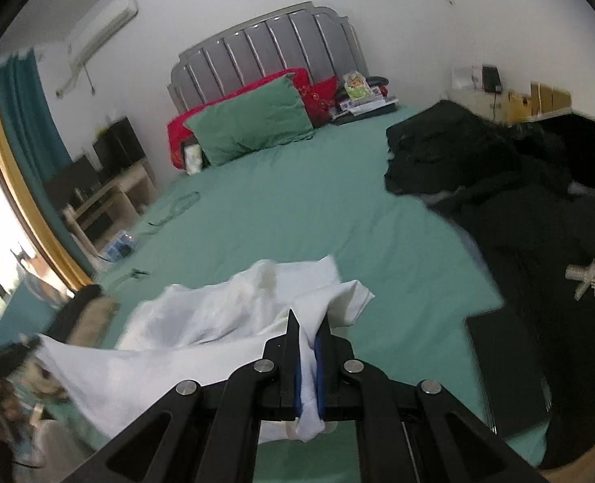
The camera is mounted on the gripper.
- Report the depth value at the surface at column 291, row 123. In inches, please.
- 43.4 inches
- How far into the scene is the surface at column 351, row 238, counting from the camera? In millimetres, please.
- 431 millimetres
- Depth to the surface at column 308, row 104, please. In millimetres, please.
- 1123 millimetres
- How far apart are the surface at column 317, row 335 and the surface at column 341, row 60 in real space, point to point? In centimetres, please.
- 189.5 centimetres
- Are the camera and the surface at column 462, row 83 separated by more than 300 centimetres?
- no
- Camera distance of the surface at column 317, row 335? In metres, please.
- 0.095 metres
